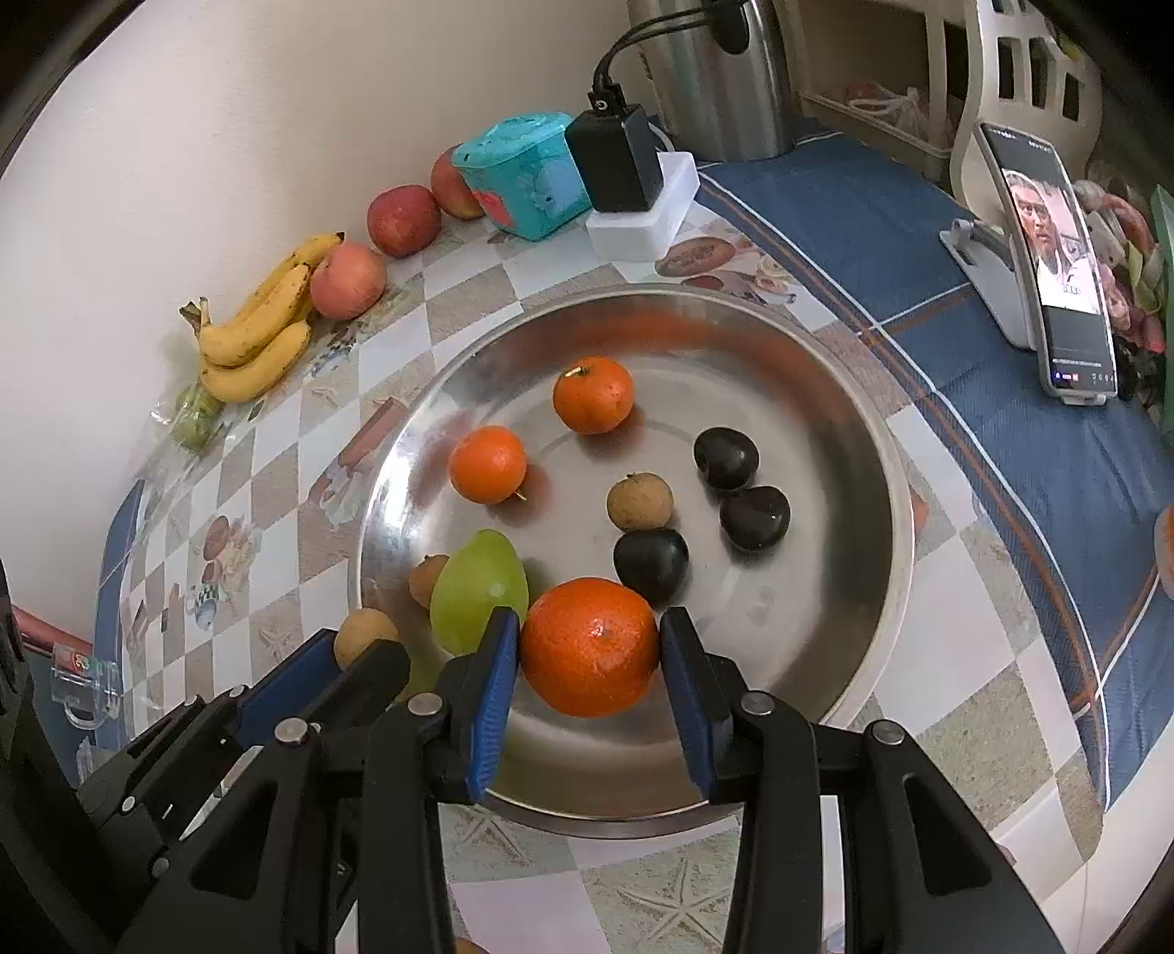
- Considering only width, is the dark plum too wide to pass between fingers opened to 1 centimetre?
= Yes.
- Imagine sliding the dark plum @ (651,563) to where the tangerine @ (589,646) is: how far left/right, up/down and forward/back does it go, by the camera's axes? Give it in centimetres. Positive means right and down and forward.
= -2.3, +1.5, -4.9
